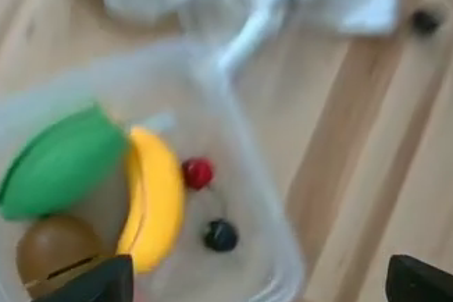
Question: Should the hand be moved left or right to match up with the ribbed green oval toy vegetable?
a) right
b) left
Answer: b

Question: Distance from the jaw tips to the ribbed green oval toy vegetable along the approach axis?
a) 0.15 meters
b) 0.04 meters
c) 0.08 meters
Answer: a

